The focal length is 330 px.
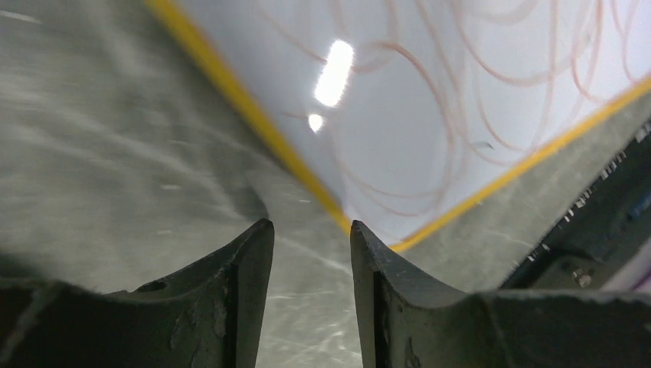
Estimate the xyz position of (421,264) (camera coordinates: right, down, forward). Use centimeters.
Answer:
(6.1, 4.9, 21.0)

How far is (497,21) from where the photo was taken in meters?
0.131

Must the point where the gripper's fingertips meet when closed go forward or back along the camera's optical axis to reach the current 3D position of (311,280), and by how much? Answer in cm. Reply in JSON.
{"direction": "forward", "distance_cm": 3.7}

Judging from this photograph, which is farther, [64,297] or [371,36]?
[371,36]

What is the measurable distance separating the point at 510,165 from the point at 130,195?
0.190 metres

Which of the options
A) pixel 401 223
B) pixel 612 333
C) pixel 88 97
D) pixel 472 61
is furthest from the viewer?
pixel 401 223

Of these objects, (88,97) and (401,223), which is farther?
(401,223)

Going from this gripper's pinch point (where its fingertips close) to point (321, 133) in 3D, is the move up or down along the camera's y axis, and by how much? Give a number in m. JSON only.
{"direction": "up", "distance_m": 0.039}

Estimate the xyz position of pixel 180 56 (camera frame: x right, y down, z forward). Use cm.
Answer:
(-4.8, -4.3, 10.9)

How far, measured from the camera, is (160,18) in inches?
3.99

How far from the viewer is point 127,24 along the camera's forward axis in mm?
100

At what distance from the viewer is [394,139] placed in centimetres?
15.0

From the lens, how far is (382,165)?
6.17 inches

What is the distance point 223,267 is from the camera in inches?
3.56

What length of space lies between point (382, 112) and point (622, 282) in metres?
0.329

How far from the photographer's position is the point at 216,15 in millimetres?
103

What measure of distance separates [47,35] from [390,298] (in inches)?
4.80

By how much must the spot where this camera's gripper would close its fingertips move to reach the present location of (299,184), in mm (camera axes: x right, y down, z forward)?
(-5, -18, 0)

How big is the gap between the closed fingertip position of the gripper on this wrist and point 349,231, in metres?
0.033

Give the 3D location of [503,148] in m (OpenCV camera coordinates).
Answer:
(0.095, -0.020, 0.175)

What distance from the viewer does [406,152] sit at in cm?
15.6

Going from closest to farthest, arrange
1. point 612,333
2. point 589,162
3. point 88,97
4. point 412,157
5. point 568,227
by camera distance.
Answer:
point 612,333 → point 88,97 → point 412,157 → point 589,162 → point 568,227

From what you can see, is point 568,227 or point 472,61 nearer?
point 472,61

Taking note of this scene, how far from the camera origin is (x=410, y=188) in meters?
0.170

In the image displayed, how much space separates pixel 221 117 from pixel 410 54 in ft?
0.251

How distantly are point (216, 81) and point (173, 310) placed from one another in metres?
0.082

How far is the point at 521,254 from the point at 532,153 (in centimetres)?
9.1
